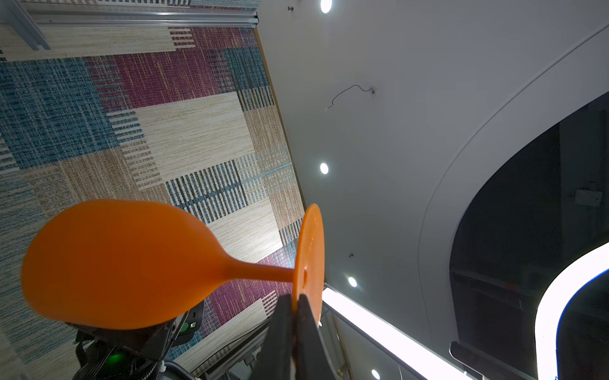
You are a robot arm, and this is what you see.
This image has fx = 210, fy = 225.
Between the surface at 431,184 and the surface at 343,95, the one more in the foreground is the surface at 431,184.
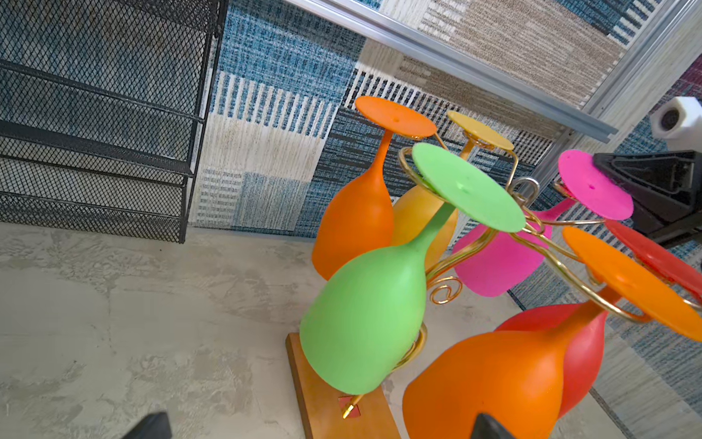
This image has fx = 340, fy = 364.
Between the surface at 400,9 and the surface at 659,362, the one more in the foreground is the surface at 400,9.
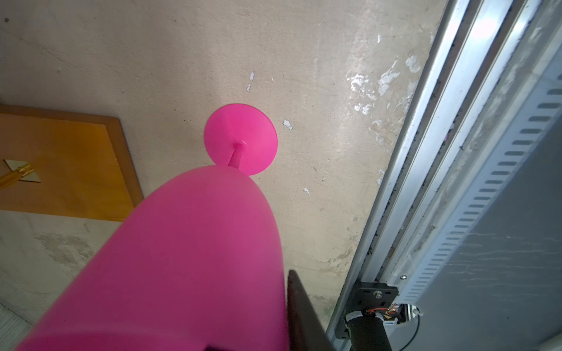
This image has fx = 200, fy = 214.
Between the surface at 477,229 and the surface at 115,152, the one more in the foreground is the surface at 115,152.
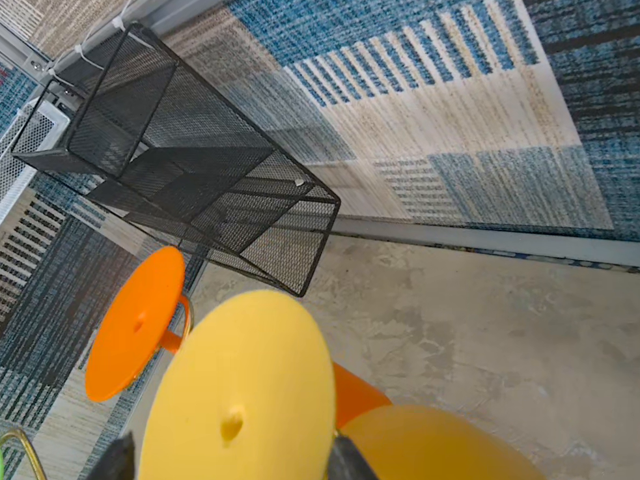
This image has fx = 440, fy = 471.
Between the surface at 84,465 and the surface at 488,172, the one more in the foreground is the surface at 488,172.
